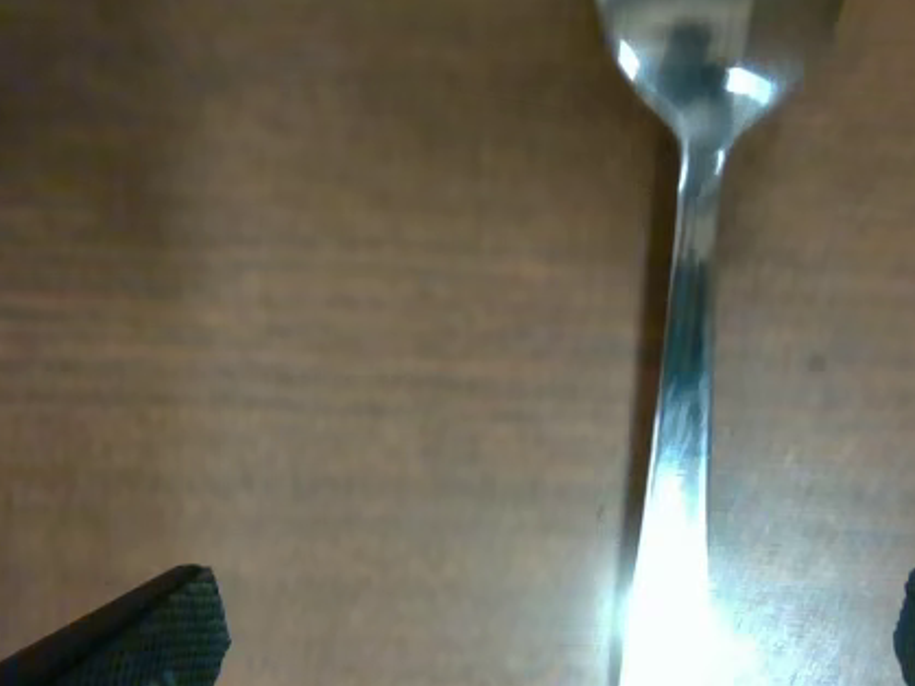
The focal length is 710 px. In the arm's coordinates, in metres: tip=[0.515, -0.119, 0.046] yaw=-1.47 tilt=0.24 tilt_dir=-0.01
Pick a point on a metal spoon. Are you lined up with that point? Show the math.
Metal spoon: at (717, 16)
Where the gripper would land: (546, 465)
Offset right in the image ≈ 0.028 m
Offset up in the image ≈ 0.085 m
Image right, in the arm's axes = (cos(yaw), sin(yaw)) = (cos(-1.47), sin(-1.47)) = (0.101, -0.995)
Image up, in the arm's axes = (-sin(yaw), cos(yaw)) = (0.995, 0.101)
Move = offset right × image right + offset up × image up = 0.028 × (0.101, -0.995) + 0.085 × (0.995, 0.101) = (0.087, -0.019) m
New position = tip + move = (0.515, -0.119) + (0.087, -0.019) = (0.602, -0.138) m
Length of the move = √(0.087² + (-0.019)²) = 0.089 m
Lined up (within 0.02 m)? 0.089 ≥ 0.02, so no
